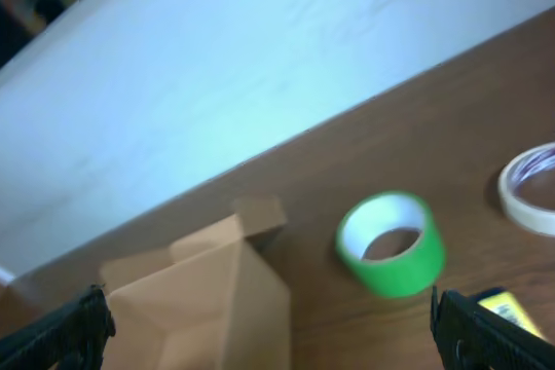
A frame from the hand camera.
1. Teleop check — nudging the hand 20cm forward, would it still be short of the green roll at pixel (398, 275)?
nope
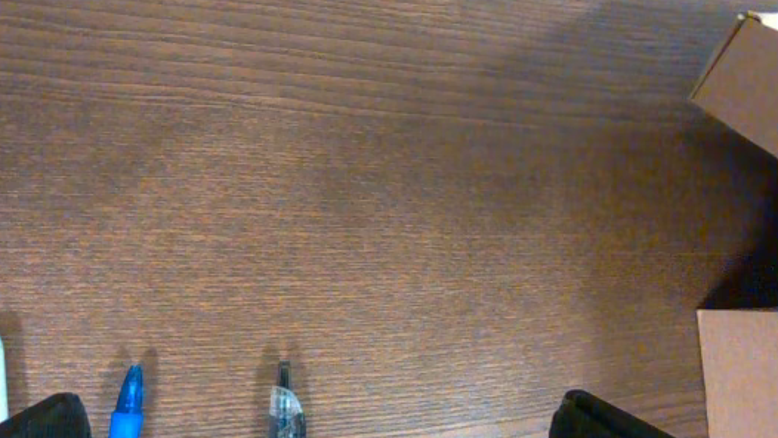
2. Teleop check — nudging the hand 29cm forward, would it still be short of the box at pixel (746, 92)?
nope
